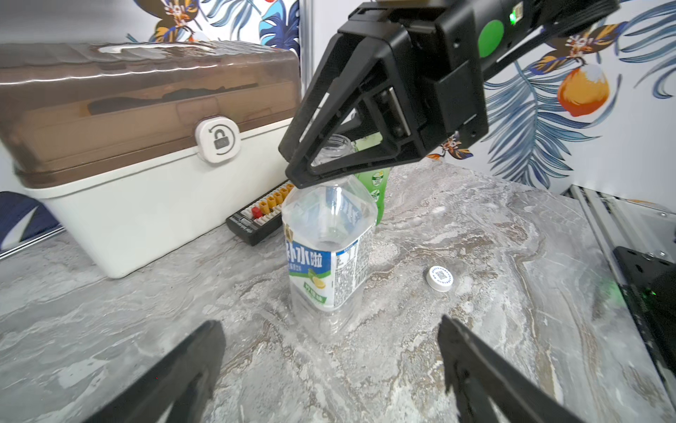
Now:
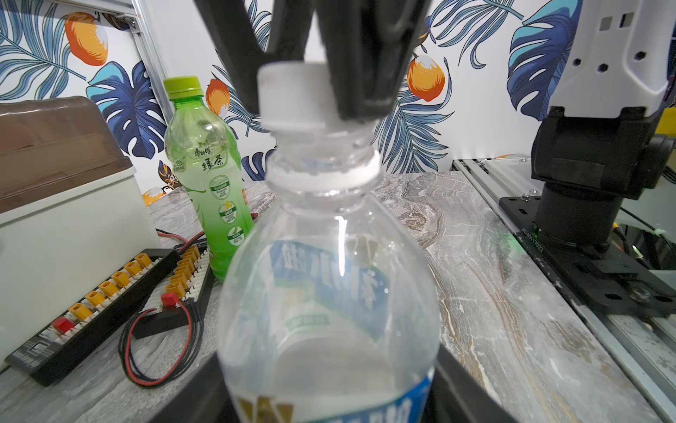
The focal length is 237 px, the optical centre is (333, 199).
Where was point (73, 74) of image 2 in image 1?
[255, 9]
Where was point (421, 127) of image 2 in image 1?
[552, 140]
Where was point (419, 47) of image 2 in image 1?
[594, 54]
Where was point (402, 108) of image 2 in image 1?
[538, 115]
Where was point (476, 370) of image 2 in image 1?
[547, 366]
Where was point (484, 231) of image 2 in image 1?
[587, 270]
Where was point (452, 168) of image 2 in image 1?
[567, 193]
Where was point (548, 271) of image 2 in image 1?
[643, 330]
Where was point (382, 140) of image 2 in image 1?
[500, 139]
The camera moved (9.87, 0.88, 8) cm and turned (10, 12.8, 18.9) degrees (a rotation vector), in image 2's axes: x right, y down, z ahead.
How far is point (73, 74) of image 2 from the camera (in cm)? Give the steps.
Match in image 1: (255, 9)
Lens distortion: small, but non-square pixels can throw off triangulation
Depth ≈ 46.9 cm
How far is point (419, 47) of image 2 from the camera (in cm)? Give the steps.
Match in image 1: (594, 54)
Lens distortion: small, but non-square pixels can throw off triangulation
Depth ≈ 49.5 cm
